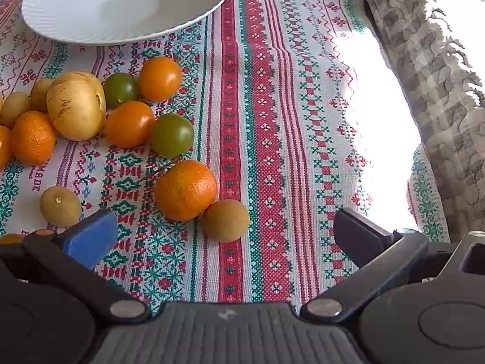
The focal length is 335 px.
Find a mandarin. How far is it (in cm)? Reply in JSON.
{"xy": [185, 190], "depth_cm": 18.4}
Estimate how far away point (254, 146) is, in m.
0.23
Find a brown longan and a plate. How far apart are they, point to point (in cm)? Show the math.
Brown longan: pixel (225, 220), depth ≈ 18.5 cm
Plate: pixel (66, 26), depth ≈ 27.1 cm
Gap in the image plane ≈ 20.7 cm
Depth gap = 27.1 − 18.5 = 8.6 cm
Straight-line distance = √(gap in the image plane² + depth gap²) = √(20.7² + 8.6²) = 22.4 cm
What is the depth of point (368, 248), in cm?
9.9
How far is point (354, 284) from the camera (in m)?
0.06
